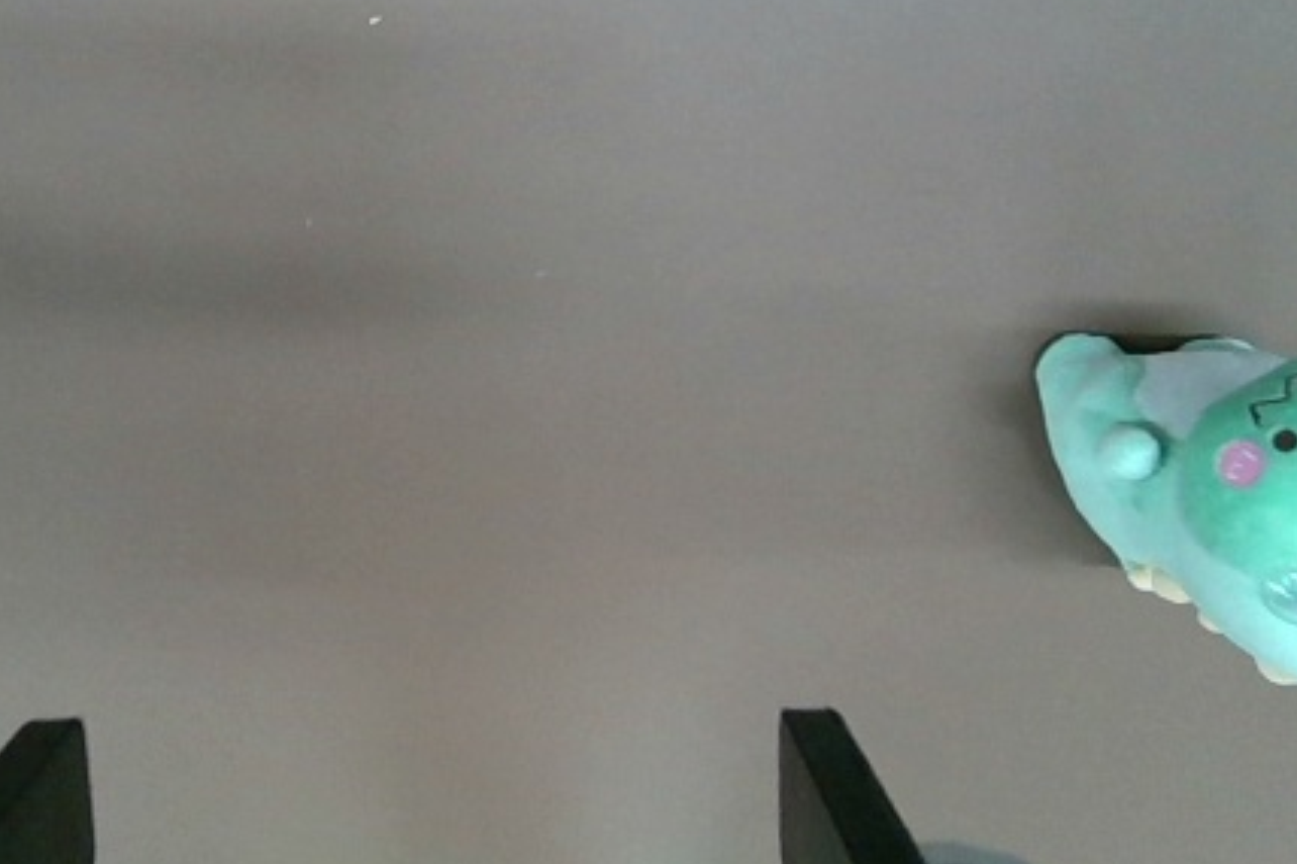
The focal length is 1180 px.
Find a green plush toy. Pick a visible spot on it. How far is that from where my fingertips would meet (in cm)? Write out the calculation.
Where the fingertips would meet: at (436, 734), depth: about 16.4 cm
Green plush toy: at (1289, 498), depth: about 40.9 cm
Ahead = object depth - fingertip depth = 40.9 - 16.4 = 24.5 cm
Right of the fingertips: about 28.4 cm
Down from the fingertips: about 0.7 cm
Total distance = sqrt(ahead^2 + right^2 + down^2) = sqrt(24.5^2 + 28.4^2 + 0.7^2) = 37.5 cm
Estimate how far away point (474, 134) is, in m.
0.533
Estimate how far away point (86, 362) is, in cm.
57.0
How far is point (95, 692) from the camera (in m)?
0.629
